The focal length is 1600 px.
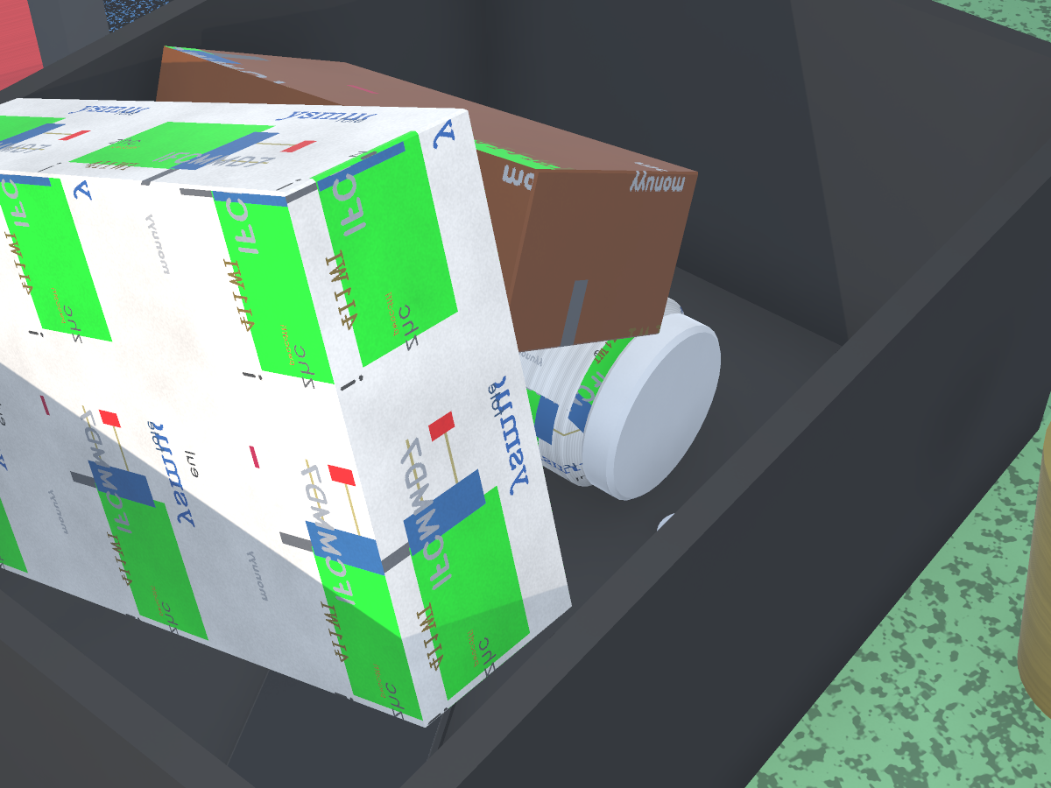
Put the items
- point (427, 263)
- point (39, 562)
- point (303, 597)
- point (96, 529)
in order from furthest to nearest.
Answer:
point (39, 562) > point (96, 529) > point (303, 597) > point (427, 263)

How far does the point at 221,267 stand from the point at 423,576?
95 mm

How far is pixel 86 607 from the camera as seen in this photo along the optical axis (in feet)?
1.95

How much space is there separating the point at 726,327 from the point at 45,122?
326mm

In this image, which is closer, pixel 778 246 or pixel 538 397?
pixel 538 397

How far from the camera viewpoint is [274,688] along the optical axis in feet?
1.82

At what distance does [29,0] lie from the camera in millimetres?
2183

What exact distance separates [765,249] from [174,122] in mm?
317

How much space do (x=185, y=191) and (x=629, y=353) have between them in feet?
0.76

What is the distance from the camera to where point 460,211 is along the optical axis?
1.336 ft

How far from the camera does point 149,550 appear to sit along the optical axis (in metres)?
0.48

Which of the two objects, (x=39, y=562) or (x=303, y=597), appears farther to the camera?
(x=39, y=562)

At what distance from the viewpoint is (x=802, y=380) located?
0.68 meters

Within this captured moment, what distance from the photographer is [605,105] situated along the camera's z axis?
71.2 centimetres

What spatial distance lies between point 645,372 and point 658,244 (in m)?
0.06

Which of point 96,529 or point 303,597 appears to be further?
point 96,529

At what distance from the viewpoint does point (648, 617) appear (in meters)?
0.39

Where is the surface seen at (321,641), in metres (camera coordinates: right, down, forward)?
(-0.056, 0.068, 0.439)

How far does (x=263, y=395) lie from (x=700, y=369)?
24.8 cm

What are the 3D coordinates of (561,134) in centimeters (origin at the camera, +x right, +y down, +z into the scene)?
(1.3, -9.2, 56.5)

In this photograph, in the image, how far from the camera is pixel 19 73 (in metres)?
2.06

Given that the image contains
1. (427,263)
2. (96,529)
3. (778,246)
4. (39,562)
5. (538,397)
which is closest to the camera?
(427,263)

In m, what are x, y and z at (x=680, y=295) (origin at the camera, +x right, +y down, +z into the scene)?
(0.070, -0.045, 0.725)
